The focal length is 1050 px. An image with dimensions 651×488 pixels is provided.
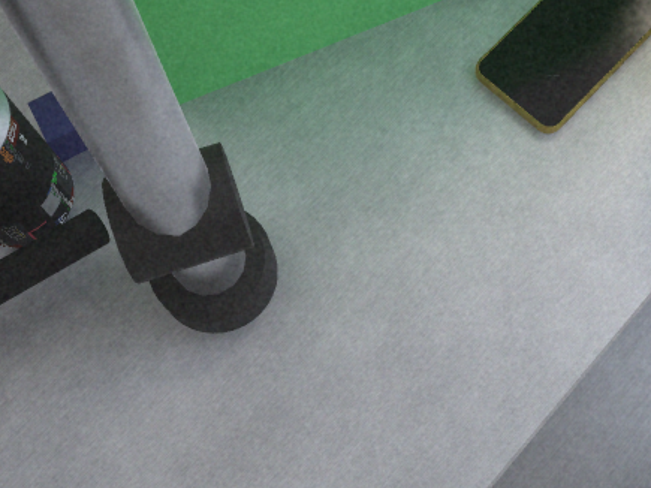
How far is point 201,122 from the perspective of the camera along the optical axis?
0.675 metres

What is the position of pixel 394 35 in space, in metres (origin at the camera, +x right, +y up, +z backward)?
(0.045, 0.137, -0.684)

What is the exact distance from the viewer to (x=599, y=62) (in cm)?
66.0

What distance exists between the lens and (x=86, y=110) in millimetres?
402

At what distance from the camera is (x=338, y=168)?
0.659 meters

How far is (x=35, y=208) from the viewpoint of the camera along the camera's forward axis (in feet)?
2.021

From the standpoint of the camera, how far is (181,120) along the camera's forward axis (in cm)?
44.9

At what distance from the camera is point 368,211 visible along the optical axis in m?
0.649

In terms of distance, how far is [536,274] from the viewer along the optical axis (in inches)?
24.80

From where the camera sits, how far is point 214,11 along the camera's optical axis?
59.6 cm
